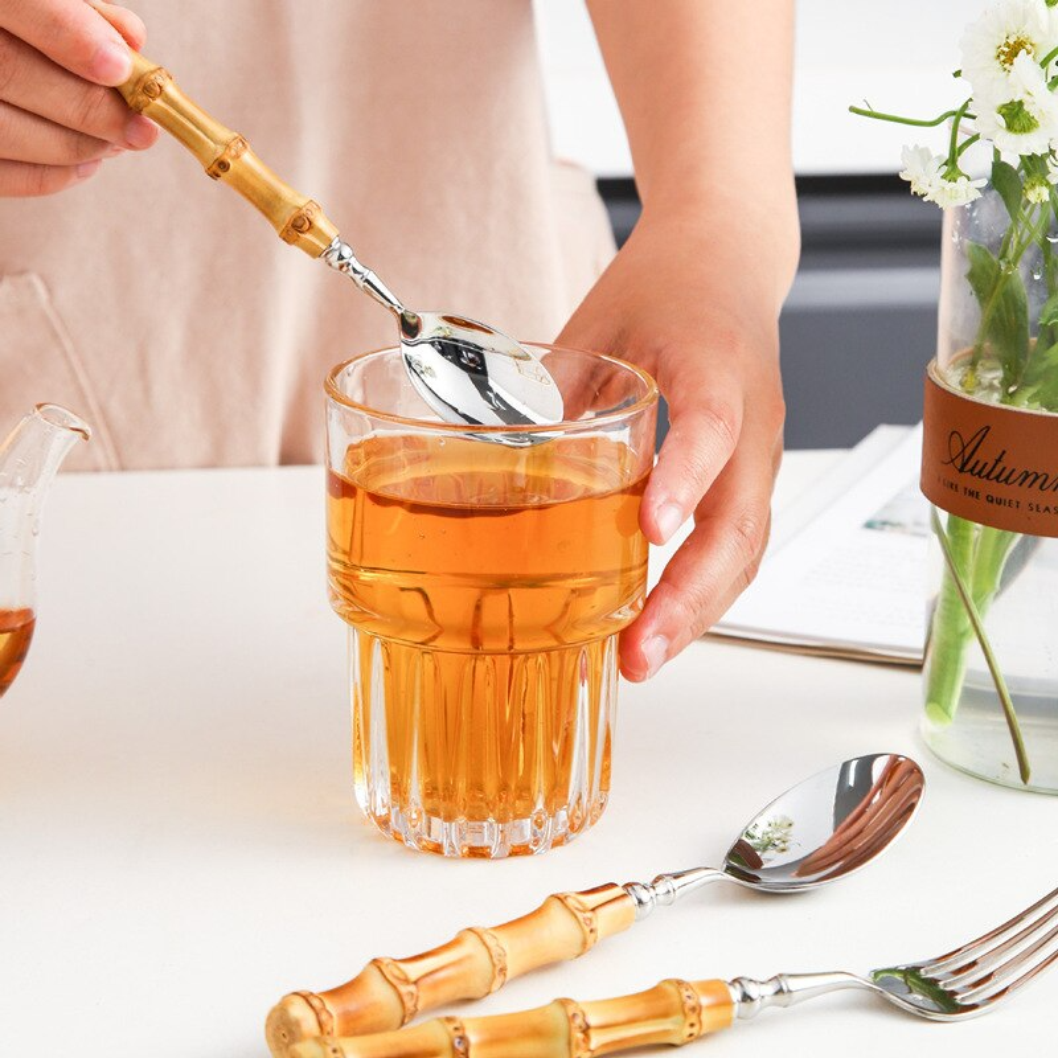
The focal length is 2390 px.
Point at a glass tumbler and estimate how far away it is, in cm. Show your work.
Location: (486, 601)
Edge pixels: (478, 854), (541, 347)
Apparent size = √((541 − 478)² + (854 − 347)²) = 511 px
Real size ≈ 12.0 cm
Depth = focal length × real size ÷ apparent size = 2390 × 12.0 ÷ 511 = 56.1 cm
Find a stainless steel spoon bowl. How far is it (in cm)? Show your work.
Location: (810, 831)
Edge pixels: (638, 913), (923, 778)
Apparent size = √((923 − 638)² + (913 − 778)²) = 315 px
Real size ≈ 7.7 cm
Depth = focal length × real size ÷ apparent size = 2390 × 7.7 ÷ 315 = 58.4 cm
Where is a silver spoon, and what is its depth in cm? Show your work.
Location: (427, 341)
Edge pixels: (130, 56), (538, 437)
Apparent size = √((538 − 130)² + (437 − 56)²) = 558 px
Real size ≈ 13.6 cm
Depth = focal length × real size ÷ apparent size = 2390 × 13.6 ÷ 558 = 58.3 cm
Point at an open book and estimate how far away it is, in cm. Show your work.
Location: (848, 561)
Edge pixels: (798, 648), (919, 429)
Apparent size = √((919 − 798)² + (648 − 429)²) = 250 px
Real size ≈ 7.9 cm
Depth = focal length × real size ÷ apparent size = 2390 × 7.9 ÷ 250 = 75.5 cm
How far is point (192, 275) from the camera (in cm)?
89.1
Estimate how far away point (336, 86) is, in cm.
87.0
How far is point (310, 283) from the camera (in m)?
0.911
